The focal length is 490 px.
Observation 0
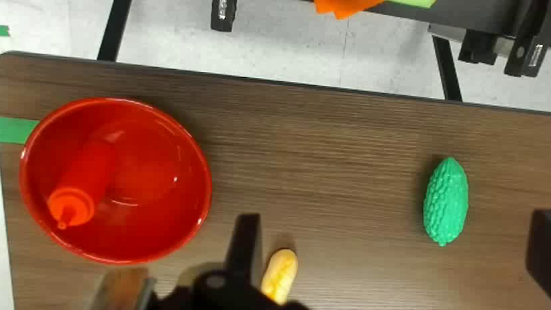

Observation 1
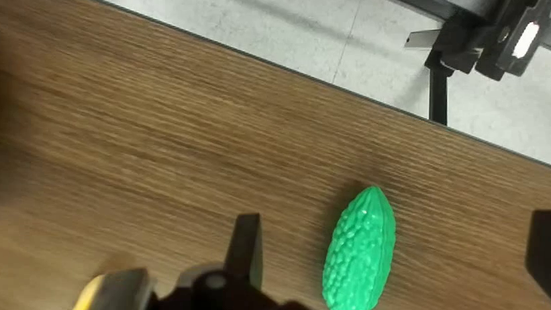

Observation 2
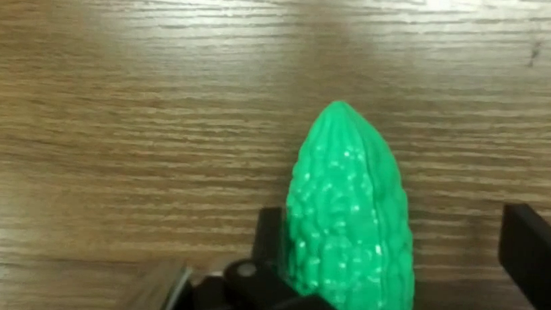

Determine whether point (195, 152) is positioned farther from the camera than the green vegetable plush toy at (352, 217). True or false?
True.

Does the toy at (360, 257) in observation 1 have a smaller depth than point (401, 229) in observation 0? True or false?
True.

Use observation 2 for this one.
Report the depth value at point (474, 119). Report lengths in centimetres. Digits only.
19.2

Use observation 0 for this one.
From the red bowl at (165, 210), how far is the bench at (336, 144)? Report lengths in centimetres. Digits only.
18.4

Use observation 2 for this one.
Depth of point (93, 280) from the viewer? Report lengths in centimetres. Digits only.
21.5

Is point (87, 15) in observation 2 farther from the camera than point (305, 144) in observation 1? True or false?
False.

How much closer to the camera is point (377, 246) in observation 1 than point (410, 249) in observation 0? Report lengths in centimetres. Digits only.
22.4

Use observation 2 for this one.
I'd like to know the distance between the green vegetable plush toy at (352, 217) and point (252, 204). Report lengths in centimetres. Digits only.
6.0

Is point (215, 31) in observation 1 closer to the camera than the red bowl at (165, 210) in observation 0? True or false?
False.

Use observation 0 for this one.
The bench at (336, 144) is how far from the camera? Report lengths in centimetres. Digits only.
49.3

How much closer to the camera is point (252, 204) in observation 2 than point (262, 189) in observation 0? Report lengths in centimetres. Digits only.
30.4

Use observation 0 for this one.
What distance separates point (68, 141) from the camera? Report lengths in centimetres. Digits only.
46.6

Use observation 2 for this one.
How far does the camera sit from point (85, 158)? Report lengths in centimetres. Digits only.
21.4

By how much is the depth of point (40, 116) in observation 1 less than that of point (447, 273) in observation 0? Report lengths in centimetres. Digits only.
21.5

